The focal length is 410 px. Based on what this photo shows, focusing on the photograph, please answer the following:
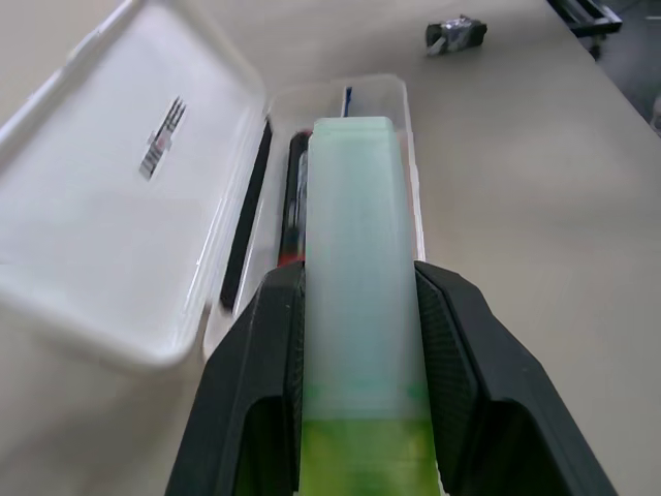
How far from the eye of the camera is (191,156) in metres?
0.20

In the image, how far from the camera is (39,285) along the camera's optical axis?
0.12 m

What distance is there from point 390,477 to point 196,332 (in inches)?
4.56

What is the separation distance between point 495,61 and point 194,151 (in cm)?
21.5

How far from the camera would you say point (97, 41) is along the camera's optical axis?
16.6 cm

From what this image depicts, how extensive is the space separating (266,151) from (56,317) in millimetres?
154

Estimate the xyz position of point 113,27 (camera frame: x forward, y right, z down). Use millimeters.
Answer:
(176, -95, -97)

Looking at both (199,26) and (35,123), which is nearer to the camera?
(35,123)

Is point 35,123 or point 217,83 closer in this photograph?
point 35,123

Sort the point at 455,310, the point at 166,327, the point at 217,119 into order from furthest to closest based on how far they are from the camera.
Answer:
1. the point at 217,119
2. the point at 166,327
3. the point at 455,310

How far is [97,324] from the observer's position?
0.444 feet

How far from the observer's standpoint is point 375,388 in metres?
0.08

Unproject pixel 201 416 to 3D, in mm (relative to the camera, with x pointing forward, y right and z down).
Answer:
(56, -18, 23)

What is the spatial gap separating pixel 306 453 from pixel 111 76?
0.17 meters

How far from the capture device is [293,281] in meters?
0.08

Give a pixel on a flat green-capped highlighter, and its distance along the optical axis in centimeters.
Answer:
[355,258], 9.0 centimeters

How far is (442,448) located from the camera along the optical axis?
69 mm

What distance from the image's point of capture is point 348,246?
0.09 meters
